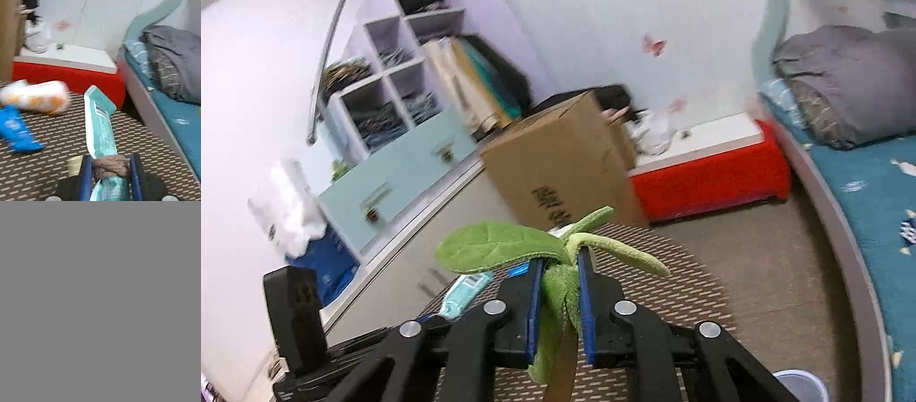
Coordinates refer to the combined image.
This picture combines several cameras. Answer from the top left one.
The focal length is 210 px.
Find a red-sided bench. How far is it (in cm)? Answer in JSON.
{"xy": [70, 74], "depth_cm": 128.4}
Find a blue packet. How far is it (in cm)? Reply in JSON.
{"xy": [15, 132], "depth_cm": 28.2}
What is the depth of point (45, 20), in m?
1.36
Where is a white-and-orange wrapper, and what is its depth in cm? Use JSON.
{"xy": [34, 97], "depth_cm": 32.4}
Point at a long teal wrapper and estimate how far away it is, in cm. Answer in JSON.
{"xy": [103, 134], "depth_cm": 14.3}
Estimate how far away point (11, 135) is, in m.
0.27
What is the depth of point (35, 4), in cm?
115.3
